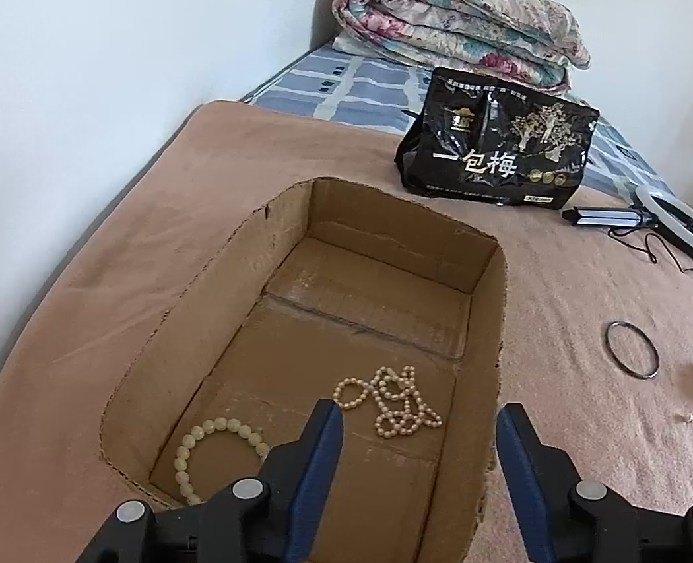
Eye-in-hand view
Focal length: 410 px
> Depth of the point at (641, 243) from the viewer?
The camera is 491mm from the point at (641, 243).
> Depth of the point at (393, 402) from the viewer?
The camera is 251mm from the point at (393, 402).
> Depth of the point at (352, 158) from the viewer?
The camera is 499mm from the point at (352, 158).
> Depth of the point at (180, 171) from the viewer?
The camera is 422mm from the point at (180, 171).
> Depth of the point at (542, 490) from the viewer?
The camera is 65mm from the point at (542, 490).
